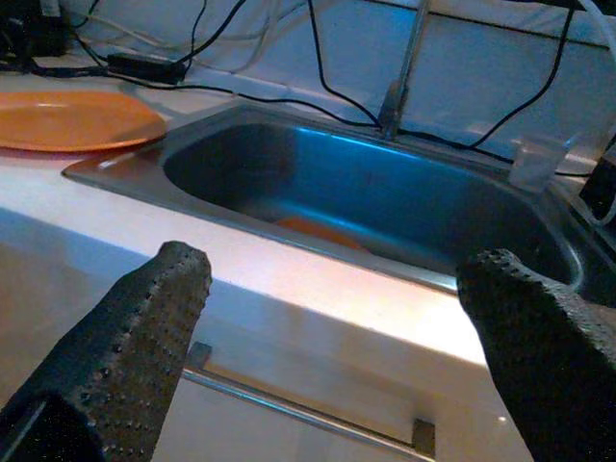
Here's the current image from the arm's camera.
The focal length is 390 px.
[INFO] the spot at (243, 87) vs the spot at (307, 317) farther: spot at (243, 87)
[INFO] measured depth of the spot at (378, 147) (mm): 647
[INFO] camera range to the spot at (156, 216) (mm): 327
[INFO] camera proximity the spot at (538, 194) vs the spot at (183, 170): spot at (183, 170)
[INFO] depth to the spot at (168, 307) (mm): 78
